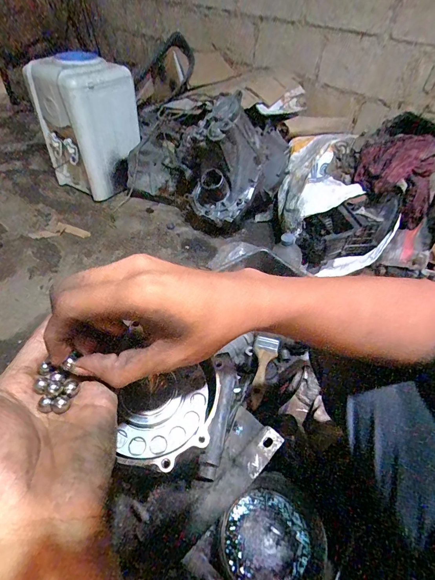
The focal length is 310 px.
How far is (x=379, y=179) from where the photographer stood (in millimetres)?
1038

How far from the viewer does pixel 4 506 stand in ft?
0.431

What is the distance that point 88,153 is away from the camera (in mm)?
1269

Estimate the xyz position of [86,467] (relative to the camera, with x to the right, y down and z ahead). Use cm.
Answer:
(-6.6, 9.0, 15.7)

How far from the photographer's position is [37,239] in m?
1.184

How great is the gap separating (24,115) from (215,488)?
2.402 m

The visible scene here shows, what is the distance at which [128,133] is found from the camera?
132.7 centimetres

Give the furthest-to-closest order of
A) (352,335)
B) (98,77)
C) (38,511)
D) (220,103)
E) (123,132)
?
(123,132)
(98,77)
(220,103)
(352,335)
(38,511)

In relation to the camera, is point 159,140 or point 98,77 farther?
point 159,140

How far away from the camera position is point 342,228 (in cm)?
105.8

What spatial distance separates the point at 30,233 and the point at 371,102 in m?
1.521

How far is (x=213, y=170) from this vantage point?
1.104 meters

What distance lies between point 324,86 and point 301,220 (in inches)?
31.00

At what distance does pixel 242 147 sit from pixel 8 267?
3.006 ft

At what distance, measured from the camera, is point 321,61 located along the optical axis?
1.282 meters

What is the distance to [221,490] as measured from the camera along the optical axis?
12.14 inches

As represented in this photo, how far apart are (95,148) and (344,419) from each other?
1313 mm

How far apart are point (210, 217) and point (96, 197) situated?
0.558 meters

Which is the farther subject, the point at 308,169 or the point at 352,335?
the point at 308,169

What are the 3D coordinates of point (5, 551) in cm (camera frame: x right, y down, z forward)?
(-8.5, 10.5, 12.5)

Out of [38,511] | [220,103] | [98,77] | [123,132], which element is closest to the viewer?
[38,511]

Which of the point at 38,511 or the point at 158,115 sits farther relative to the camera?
the point at 158,115

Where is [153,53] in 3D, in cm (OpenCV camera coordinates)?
(-29.0, -107.3, 141.9)
